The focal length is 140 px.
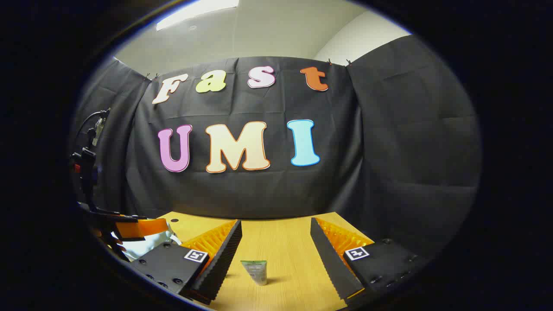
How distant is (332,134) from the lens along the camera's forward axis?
32.14 inches

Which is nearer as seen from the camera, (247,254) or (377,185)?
(247,254)

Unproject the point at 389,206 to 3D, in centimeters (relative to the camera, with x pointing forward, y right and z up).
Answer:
(58.2, 68.3, -31.0)

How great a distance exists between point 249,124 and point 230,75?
1.703 feet

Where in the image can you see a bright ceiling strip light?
(198, 12)

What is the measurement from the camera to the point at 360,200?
0.804 meters

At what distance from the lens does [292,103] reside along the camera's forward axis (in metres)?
0.862

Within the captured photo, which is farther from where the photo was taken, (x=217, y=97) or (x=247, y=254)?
(x=217, y=97)

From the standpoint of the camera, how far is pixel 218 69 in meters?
0.841

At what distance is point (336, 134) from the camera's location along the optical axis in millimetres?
817

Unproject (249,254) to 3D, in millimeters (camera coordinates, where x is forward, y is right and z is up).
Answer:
(428, -104, -425)

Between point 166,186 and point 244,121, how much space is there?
71.4cm

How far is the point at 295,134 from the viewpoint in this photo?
0.815 m

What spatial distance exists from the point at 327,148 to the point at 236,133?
553mm

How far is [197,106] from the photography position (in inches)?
30.61

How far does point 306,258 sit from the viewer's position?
39.1 centimetres

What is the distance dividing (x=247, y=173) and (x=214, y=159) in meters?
0.214

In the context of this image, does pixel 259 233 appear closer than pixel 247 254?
No
